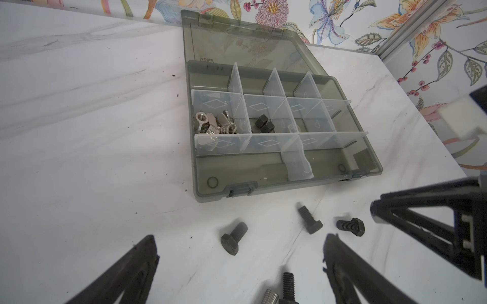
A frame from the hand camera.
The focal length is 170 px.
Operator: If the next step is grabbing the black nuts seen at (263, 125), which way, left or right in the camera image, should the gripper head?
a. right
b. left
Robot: a.
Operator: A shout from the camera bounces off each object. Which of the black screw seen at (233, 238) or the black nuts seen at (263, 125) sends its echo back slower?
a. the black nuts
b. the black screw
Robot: a.
